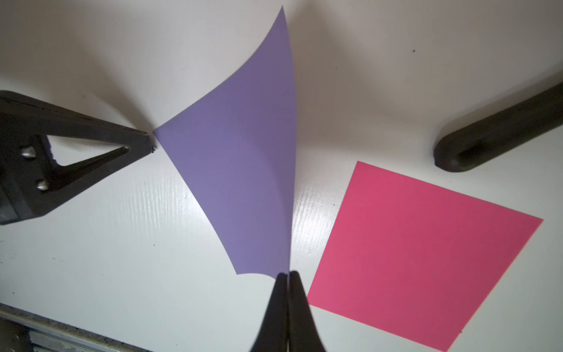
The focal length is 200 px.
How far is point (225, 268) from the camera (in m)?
0.200
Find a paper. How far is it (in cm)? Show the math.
Pixel: (423, 246)
Endpoints: (333, 229), (493, 286)
Size in pixels = √((493 − 333)² + (286 − 229)²) = 170 px
True size ≈ 14.5 cm
Depth = focal length × true size / size in pixels = 200 × 14.5 / 170 = 17.1 cm
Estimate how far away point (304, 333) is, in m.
0.063
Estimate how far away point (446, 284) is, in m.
0.175
